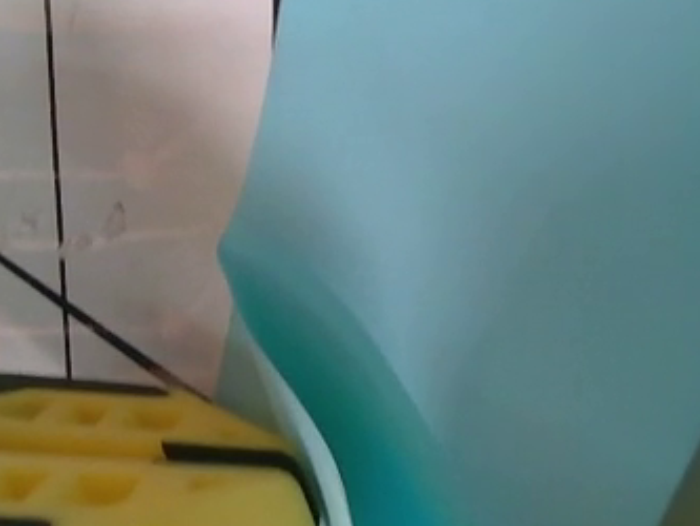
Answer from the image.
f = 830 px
- How far is pixel (360, 28) from me, looking through this camera?
- 11.7 cm.
- Is the gap between the camera and pixel (499, 320) smaller than 5 cm? True or false?
- False.
- From the camera's point of view, is pixel (448, 432) more than 5 cm away? True or false?
- True.
